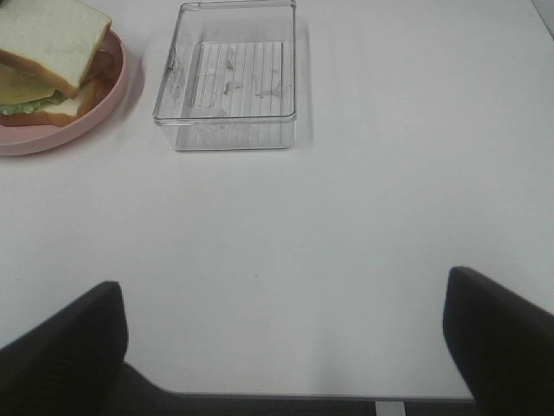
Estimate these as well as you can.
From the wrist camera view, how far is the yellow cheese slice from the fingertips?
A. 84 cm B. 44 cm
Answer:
B
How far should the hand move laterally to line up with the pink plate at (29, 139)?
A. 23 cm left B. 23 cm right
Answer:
A
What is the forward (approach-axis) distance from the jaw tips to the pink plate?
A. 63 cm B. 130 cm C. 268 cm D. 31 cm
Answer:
D
